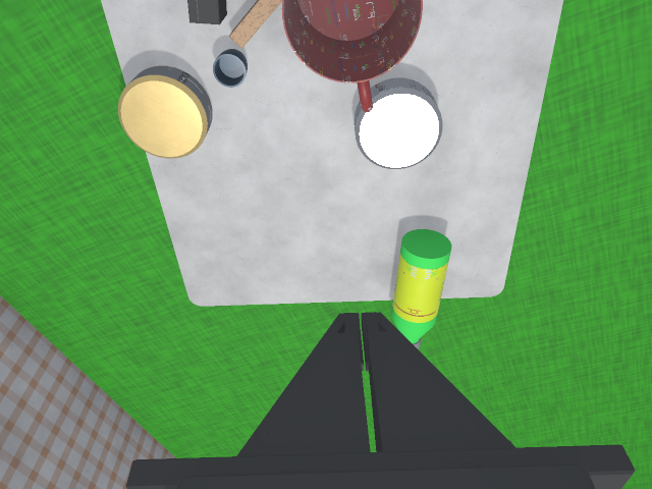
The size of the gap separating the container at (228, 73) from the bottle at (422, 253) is 9.7 in.
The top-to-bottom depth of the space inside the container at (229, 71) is 0.7 in.
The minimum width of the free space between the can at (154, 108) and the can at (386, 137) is 5.6 in.
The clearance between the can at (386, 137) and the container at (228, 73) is 4.4 in.
